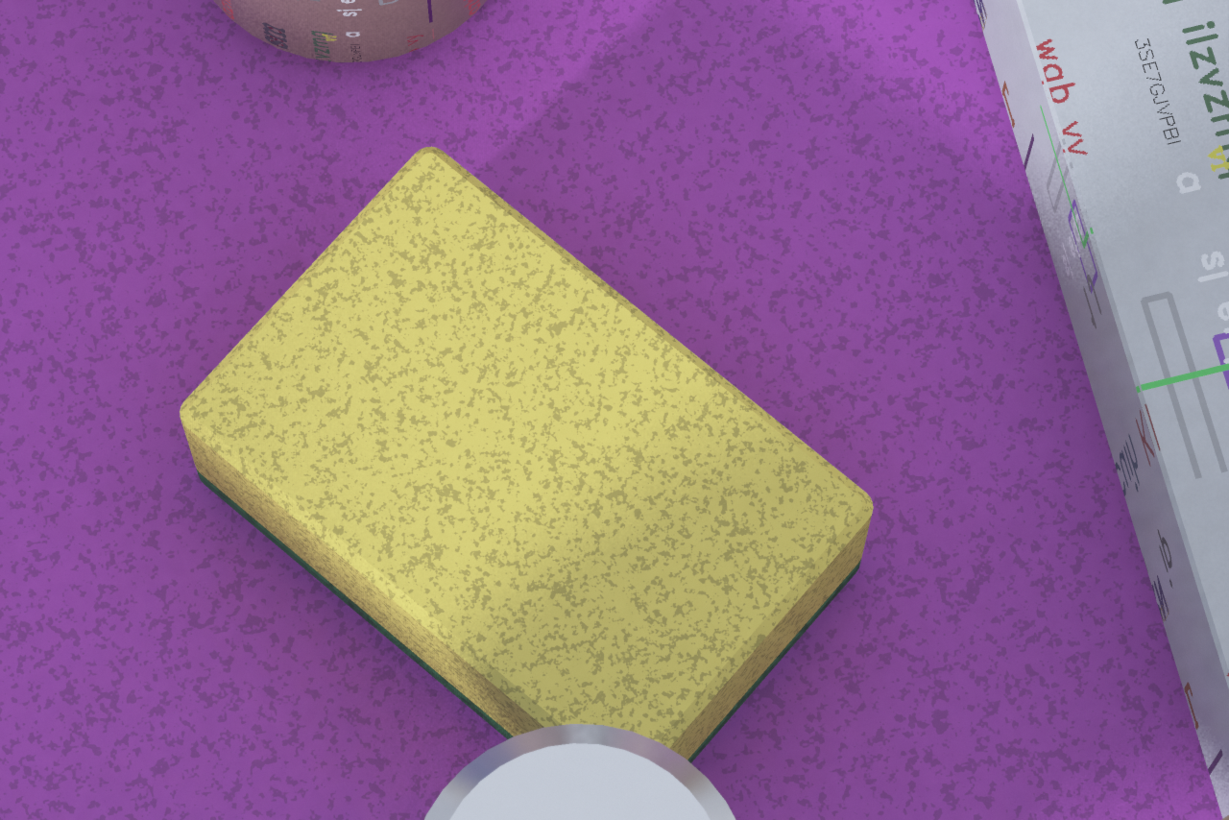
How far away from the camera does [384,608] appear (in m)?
0.74

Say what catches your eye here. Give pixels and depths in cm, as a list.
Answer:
- sponge [523,472]: 73.8 cm

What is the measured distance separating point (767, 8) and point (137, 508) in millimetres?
159

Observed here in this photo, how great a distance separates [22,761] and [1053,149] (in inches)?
8.80

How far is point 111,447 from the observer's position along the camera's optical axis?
0.78m

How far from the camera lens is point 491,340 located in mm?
746

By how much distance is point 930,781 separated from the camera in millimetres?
762

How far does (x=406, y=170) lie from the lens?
757 millimetres

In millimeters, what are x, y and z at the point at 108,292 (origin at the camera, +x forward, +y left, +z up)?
(790, 97, 23)

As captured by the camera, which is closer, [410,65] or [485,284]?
[485,284]

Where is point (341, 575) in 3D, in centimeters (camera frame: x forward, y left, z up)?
(75.0, 5.0, -3.0)

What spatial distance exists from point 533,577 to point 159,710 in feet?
0.27

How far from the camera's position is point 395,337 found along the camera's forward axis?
2.448ft

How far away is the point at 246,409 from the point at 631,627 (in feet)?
0.26

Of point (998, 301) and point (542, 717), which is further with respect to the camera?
point (998, 301)

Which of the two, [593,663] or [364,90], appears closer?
[593,663]

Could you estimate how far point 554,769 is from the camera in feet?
2.05

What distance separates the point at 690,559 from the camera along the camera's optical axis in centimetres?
73.4
